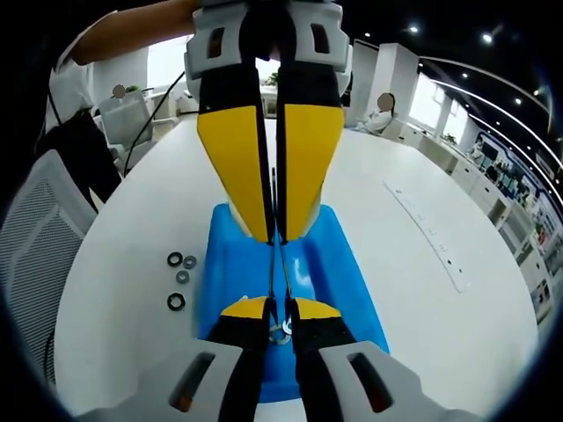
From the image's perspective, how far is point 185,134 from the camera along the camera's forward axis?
47.9cm

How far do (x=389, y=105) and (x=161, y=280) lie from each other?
95.88 inches

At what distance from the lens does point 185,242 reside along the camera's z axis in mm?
198

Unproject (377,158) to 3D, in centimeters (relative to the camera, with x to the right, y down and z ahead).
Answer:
(29.3, -17.4, 51.0)

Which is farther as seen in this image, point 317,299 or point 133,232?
point 133,232

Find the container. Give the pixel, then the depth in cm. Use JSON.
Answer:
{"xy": [339, 265], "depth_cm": 16.2}

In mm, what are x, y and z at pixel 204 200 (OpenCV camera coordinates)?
(-117, -20, 258)

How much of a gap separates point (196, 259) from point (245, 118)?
174mm

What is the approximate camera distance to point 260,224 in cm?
6.1

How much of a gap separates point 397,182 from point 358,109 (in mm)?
4283

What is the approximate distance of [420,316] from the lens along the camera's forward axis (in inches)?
6.03

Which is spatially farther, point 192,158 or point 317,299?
point 192,158

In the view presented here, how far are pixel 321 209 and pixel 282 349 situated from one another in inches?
5.61

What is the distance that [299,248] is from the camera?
212 millimetres

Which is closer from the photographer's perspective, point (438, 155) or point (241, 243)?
point (241, 243)

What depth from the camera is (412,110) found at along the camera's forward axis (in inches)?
124.30

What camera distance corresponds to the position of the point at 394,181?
40.4cm

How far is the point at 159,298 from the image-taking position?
0.459 ft

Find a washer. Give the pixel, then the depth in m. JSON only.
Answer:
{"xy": [281, 332], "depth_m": 0.137}
